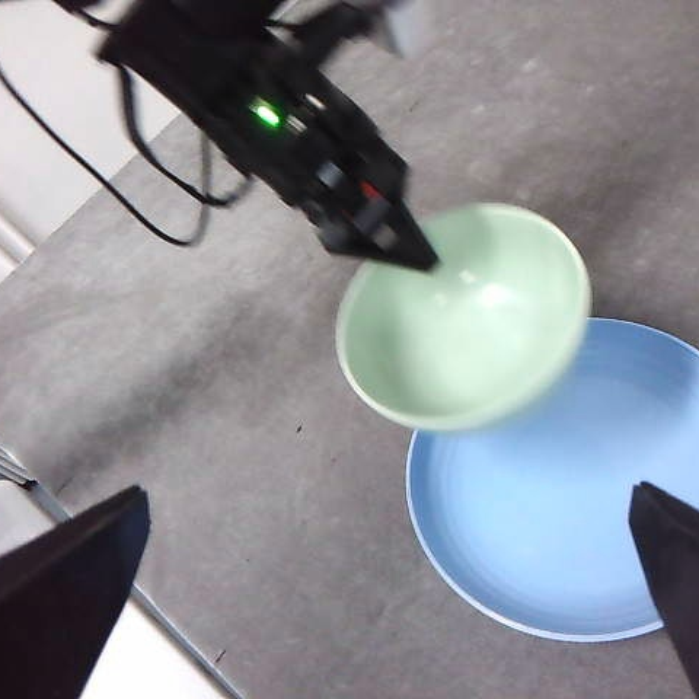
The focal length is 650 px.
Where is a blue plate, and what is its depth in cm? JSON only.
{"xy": [520, 501], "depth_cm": 39.4}
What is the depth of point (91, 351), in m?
0.623
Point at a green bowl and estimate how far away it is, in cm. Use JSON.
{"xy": [450, 348], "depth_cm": 39.6}
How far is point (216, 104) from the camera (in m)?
0.311
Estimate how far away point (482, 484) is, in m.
0.407
